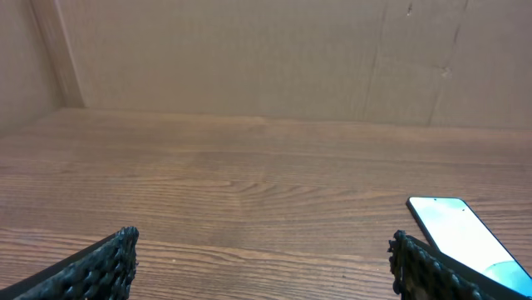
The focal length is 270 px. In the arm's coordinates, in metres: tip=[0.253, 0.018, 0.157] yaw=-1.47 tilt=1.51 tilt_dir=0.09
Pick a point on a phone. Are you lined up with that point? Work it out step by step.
Phone: pixel (457, 233)
Where the gripper would land if lowered vertically: below the image
Error right in the image ≈ 0.228 m
Error up in the image ≈ 0.156 m
Image right, in the arm's axes = (cos(yaw), sin(yaw)) = (cos(-1.47), sin(-1.47)) = (0.101, -0.995)
Image up, in the arm's axes = (-sin(yaw), cos(yaw)) = (0.995, 0.101)
Move = error right × image right + error up × image up = 0.228 × (0.101, -0.995) + 0.156 × (0.995, 0.101) = (0.178, -0.211) m
Goal = tip + move = (0.253, 0.018) + (0.178, -0.211) = (0.431, -0.193) m
Distance to move = √(0.178² + (-0.211)²) = 0.276 m
Lined up (within 0.02 m)? 0.276 ≥ 0.02, so no
